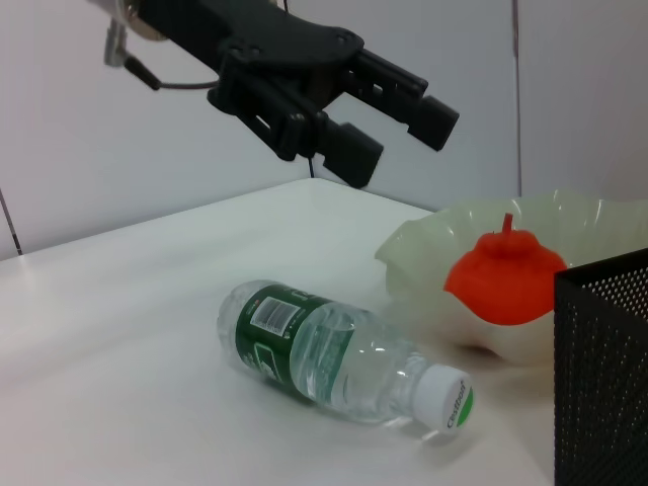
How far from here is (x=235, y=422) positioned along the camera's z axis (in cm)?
37.3

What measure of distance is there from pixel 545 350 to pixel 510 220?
9.3 cm

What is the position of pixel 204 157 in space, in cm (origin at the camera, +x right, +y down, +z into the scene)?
(-17.5, -12.0, 84.7)

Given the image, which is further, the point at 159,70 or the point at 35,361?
the point at 159,70

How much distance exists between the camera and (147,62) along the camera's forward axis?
781 mm

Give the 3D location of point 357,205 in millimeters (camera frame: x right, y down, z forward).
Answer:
(34, -49, 758)

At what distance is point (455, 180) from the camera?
0.649m

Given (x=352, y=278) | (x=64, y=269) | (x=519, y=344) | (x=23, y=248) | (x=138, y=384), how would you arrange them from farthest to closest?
(x=23, y=248) → (x=64, y=269) → (x=352, y=278) → (x=138, y=384) → (x=519, y=344)

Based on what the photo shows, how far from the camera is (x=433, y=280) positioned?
47.0 cm

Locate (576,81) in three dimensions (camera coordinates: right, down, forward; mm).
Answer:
(193, -128, 487)

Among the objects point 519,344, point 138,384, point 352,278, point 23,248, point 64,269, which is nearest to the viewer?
point 519,344

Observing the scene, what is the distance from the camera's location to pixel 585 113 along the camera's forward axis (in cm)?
48.9

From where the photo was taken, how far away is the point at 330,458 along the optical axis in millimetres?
331

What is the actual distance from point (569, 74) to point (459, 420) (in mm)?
312

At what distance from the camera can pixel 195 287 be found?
58.2 centimetres

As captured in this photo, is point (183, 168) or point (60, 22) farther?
point (183, 168)

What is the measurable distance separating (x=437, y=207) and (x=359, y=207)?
106 millimetres

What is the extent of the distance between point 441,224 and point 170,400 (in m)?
0.251

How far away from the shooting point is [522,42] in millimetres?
520

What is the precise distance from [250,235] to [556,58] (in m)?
0.369

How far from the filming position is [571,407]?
0.261 meters

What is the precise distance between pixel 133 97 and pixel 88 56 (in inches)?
2.71
